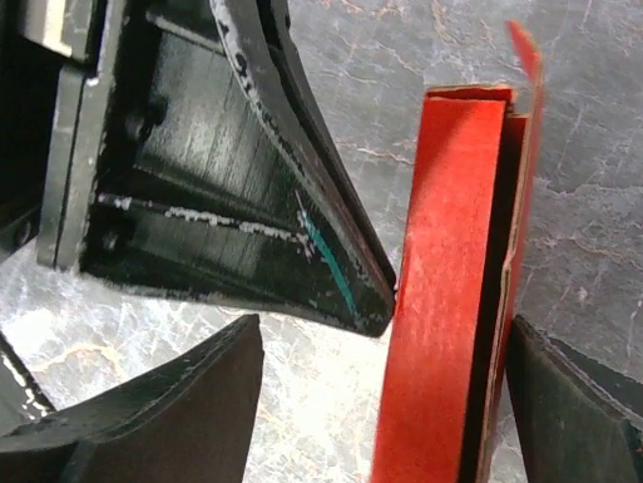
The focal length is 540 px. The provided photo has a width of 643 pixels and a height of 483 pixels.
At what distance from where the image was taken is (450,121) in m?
0.15

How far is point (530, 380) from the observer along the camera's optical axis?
11.5 centimetres

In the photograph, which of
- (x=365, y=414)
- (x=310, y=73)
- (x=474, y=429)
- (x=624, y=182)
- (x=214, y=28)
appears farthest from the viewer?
(x=310, y=73)

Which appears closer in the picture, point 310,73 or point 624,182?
point 624,182

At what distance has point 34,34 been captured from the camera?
104mm

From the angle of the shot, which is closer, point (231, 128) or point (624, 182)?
point (231, 128)

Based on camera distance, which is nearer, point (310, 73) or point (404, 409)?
point (404, 409)

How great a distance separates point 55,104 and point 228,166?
0.04m

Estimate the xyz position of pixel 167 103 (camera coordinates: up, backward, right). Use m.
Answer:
(0.030, -0.125, -0.033)

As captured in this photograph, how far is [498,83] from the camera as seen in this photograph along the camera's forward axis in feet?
0.74

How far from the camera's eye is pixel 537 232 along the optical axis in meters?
0.21

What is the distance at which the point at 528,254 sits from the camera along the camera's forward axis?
0.21 meters

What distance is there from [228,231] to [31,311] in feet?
0.84

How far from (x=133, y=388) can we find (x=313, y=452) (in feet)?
0.54

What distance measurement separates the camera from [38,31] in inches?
4.07

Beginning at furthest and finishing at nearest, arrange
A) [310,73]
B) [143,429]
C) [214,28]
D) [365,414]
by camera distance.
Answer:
[310,73] > [365,414] > [214,28] > [143,429]

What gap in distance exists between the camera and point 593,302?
19.6 centimetres

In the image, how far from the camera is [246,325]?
13.5 centimetres

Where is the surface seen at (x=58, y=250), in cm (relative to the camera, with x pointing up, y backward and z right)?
(-0.2, -12.7, -5.8)

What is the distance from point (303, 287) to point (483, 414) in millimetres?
59

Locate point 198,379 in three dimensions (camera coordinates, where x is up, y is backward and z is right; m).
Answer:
(-0.025, -0.100, -0.022)

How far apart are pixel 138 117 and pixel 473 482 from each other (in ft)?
0.39
